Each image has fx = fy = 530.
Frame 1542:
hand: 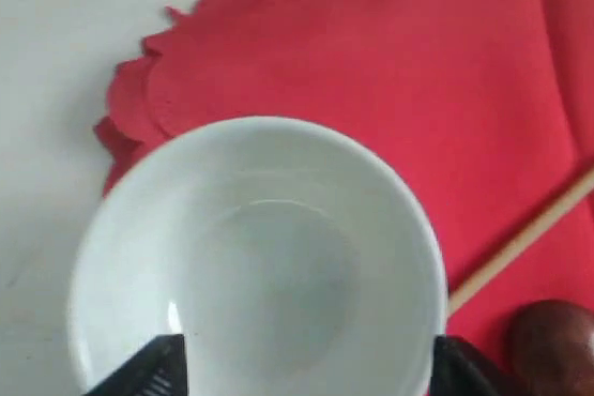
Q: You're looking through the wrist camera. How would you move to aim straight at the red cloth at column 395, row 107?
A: Right by 0.037 meters; up by 0.042 meters
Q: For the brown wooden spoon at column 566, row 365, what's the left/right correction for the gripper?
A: Right by 0.099 meters
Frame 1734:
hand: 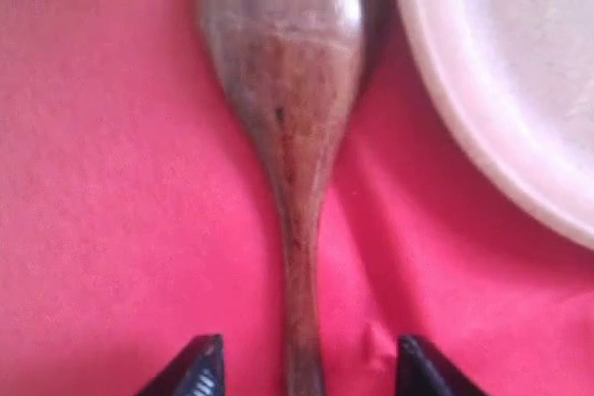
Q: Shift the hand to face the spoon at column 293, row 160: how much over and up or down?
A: Left by 0.005 meters; up by 0.046 meters
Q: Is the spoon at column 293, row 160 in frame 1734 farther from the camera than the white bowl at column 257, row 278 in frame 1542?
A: No
